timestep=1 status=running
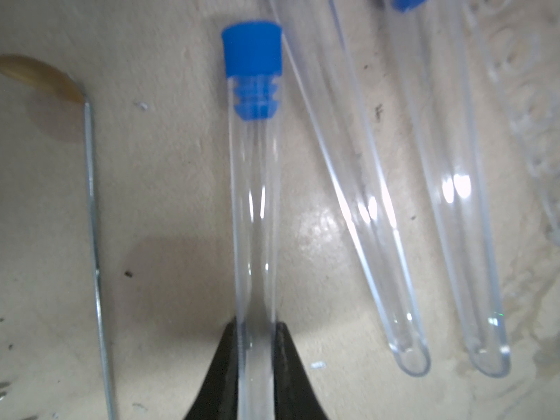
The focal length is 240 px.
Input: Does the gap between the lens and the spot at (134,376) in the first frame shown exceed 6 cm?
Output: Yes.
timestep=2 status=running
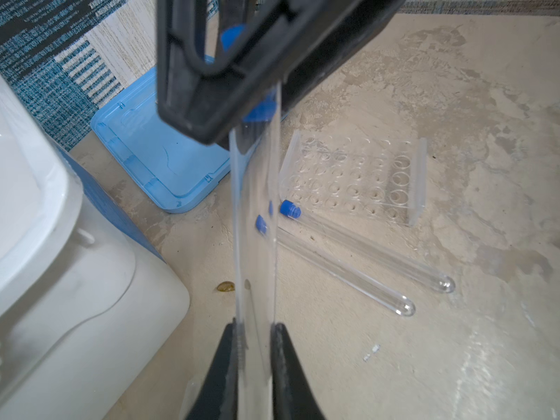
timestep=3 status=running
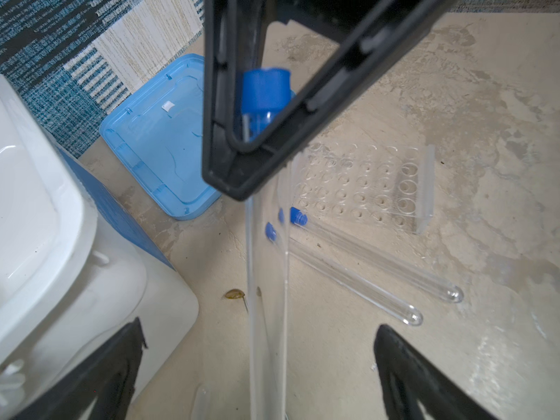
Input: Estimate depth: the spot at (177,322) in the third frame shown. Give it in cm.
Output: 20.3 cm.
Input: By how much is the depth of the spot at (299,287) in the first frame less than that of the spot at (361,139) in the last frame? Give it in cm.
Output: 20.8 cm.
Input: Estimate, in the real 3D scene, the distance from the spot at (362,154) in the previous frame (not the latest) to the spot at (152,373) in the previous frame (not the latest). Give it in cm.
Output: 30.5 cm.
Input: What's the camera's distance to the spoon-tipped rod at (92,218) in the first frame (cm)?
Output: 7.4 cm.
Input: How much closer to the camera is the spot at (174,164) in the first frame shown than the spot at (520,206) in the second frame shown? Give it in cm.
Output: 15.8 cm.
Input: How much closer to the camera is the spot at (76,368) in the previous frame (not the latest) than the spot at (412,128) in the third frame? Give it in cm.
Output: 15.6 cm.
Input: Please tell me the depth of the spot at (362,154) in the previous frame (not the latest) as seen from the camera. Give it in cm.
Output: 28.7 cm.
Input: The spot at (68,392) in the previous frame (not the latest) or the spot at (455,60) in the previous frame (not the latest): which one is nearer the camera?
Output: The spot at (68,392) in the previous frame (not the latest).
